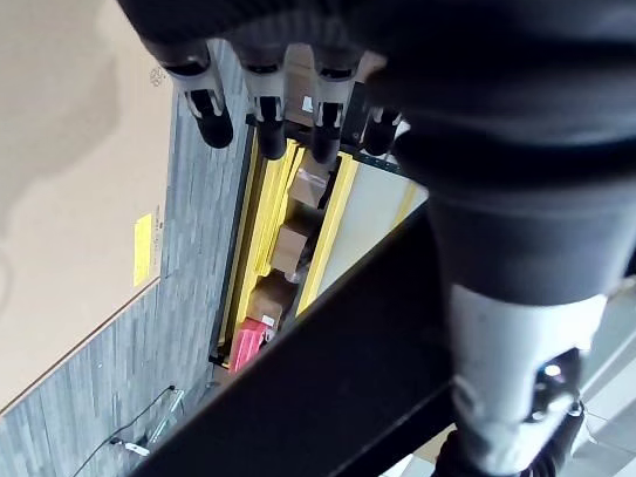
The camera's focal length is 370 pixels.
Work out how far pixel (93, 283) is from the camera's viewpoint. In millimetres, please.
404 millimetres
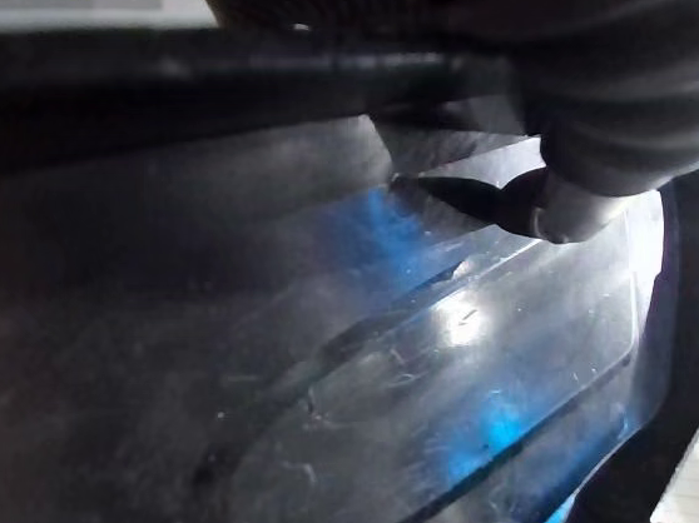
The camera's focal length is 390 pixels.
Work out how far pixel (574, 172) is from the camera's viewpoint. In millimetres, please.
63 millimetres
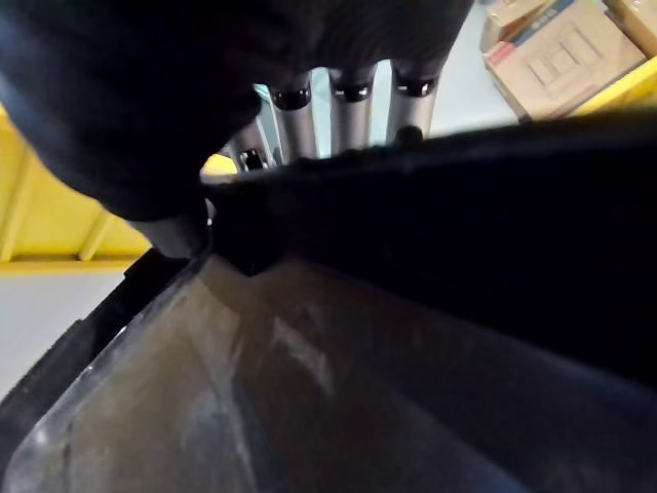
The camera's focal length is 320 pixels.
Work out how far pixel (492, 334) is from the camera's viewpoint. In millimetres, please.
69 millimetres
